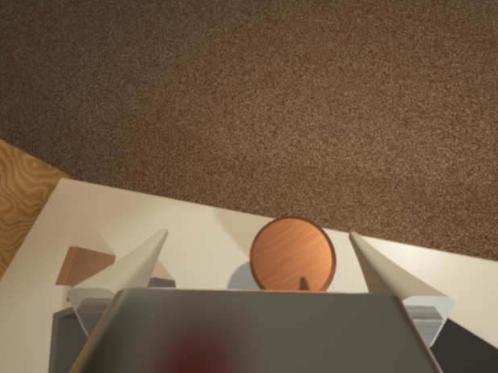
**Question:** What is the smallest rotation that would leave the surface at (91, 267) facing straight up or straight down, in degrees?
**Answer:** 90°

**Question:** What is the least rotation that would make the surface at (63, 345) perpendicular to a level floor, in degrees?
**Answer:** 0°

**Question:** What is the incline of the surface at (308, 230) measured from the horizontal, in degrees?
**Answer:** 0°

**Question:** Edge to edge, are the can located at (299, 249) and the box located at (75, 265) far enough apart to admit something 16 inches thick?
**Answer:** no

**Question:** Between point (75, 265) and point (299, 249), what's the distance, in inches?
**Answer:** 11 inches

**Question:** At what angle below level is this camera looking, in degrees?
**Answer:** 62°

